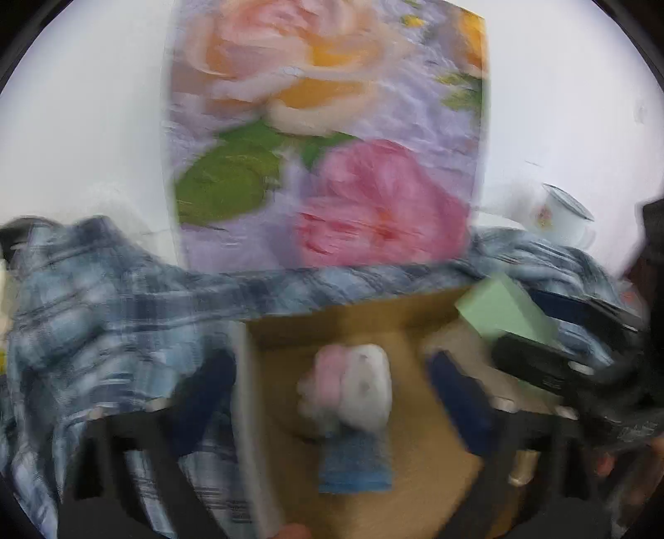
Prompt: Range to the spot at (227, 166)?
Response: The spot at (227, 166) sits about 17.7 centimetres away.

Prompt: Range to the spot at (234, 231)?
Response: The spot at (234, 231) sits about 20.5 centimetres away.

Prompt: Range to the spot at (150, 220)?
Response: The spot at (150, 220) sits about 26.0 centimetres away.

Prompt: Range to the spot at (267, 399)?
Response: The spot at (267, 399) sits about 15.0 centimetres away.

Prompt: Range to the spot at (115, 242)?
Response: The spot at (115, 242) sits about 17.3 centimetres away.

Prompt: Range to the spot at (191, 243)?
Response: The spot at (191, 243) sits about 20.1 centimetres away.

